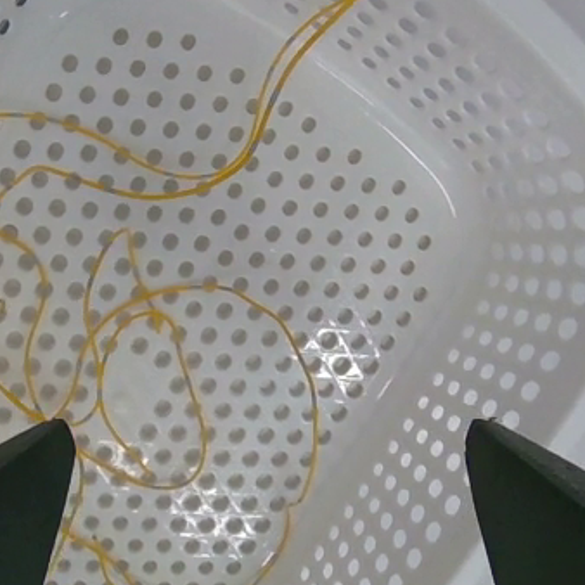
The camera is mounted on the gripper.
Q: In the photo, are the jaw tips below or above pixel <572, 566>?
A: Above.
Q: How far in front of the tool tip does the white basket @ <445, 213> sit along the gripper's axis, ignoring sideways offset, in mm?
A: 134 millimeters.
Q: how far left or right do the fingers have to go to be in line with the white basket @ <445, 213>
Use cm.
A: Right 7.0 centimeters.
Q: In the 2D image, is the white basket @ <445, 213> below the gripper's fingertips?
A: No.
